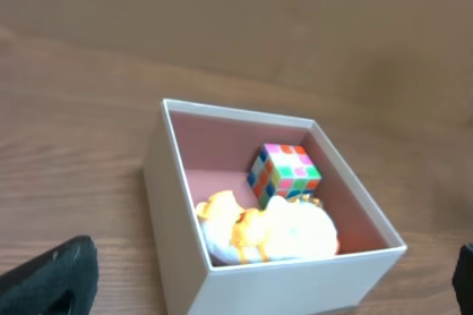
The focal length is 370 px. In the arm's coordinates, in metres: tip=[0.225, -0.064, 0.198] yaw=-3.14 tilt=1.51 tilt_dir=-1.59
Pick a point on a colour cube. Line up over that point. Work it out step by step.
Colour cube: pixel (284, 175)
Going straight down, the gripper lands: below the image
Error right in the image ≈ 0.075 m
Error up in the image ≈ 0.255 m
Image right, in the arm's axes = (cos(yaw), sin(yaw)) = (cos(-3.14), sin(-3.14)) = (-1.000, -0.002)
Image up, in the arm's axes = (-sin(yaw), cos(yaw)) = (0.002, -1.000)
Move = error right × image right + error up × image up = 0.075 × (-1.000, -0.002) + 0.255 × (0.002, -1.000) = (-0.074, -0.255) m
Goal = tip + move = (0.225, -0.064) + (-0.074, -0.255) = (0.151, -0.319) m
Distance to move = √((-0.074)² + (-0.255)²) = 0.266 m
Lined up before the move (within 0.02 m)? 0.266 ≥ 0.02, so no
